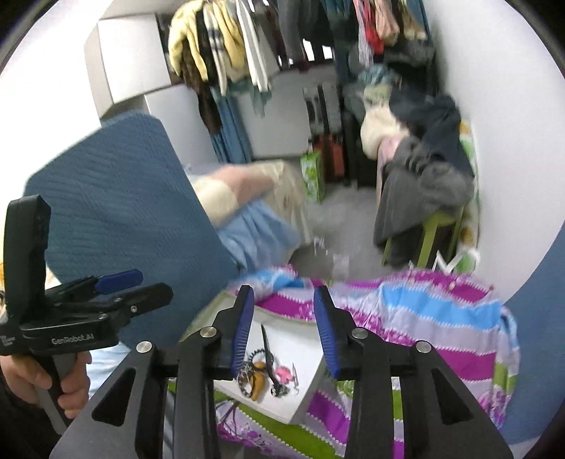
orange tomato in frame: no
